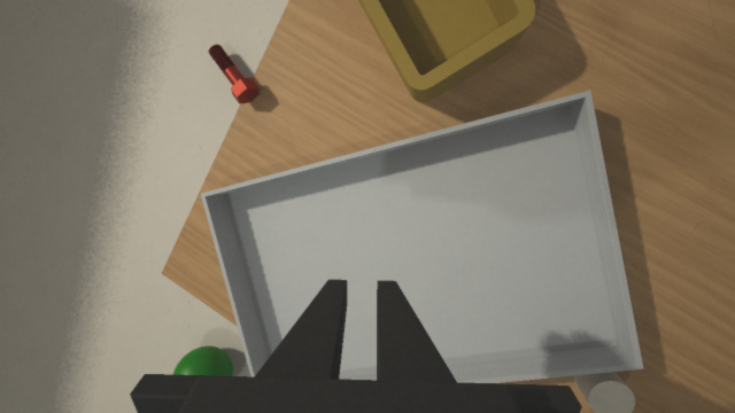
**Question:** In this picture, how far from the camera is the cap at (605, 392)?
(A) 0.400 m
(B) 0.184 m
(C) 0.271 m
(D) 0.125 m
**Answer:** B

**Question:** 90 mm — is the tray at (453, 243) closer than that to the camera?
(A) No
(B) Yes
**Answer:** A

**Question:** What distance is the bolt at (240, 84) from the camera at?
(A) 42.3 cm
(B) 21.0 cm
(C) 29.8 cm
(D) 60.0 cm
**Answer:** B

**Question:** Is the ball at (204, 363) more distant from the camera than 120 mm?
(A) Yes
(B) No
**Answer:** A

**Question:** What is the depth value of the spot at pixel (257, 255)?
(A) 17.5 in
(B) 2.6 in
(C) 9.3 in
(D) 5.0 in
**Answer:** C

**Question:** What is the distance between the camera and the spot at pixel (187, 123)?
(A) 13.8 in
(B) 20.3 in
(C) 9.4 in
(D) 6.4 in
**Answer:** C

